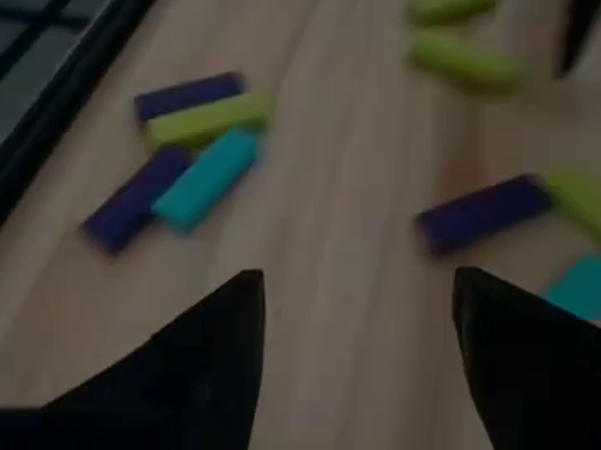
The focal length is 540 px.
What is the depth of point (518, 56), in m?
0.40
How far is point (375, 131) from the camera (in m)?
0.36
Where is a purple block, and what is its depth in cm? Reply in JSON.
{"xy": [506, 203], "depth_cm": 30.8}
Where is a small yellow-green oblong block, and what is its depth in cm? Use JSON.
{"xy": [444, 5], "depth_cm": 42.1}
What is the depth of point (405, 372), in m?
0.26
